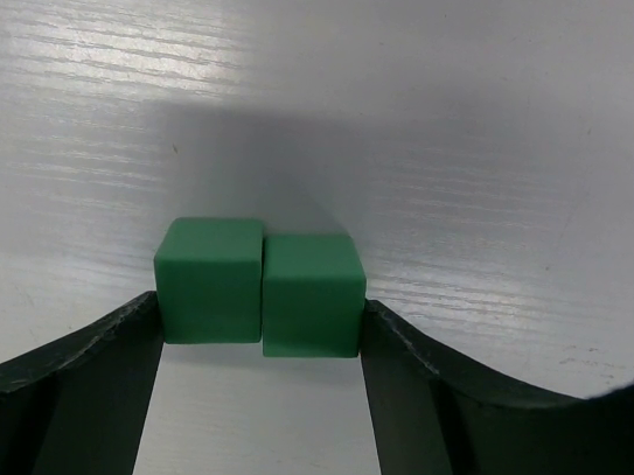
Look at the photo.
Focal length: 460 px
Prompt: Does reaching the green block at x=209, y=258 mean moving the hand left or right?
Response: left

